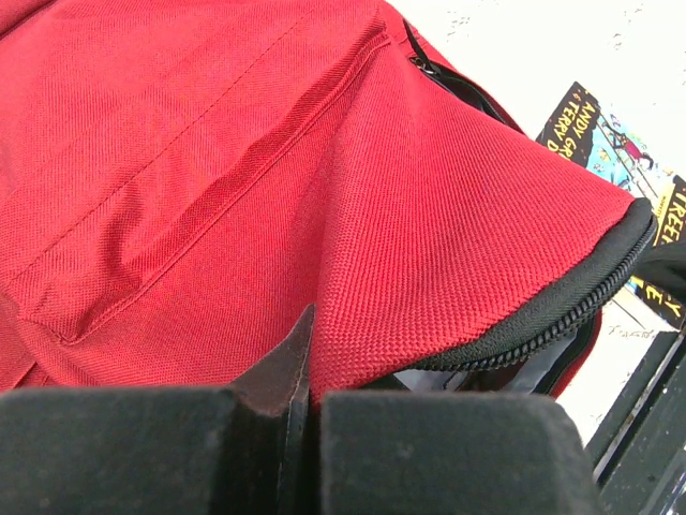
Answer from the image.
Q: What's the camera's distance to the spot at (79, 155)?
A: approximately 0.21 m
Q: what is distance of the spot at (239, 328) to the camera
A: approximately 0.21 m
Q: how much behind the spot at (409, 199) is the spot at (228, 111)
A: approximately 0.09 m
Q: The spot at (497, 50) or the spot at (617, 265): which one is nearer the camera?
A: the spot at (617, 265)
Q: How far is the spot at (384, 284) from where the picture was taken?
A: approximately 0.11 m
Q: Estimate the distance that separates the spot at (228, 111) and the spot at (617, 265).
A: approximately 0.19 m
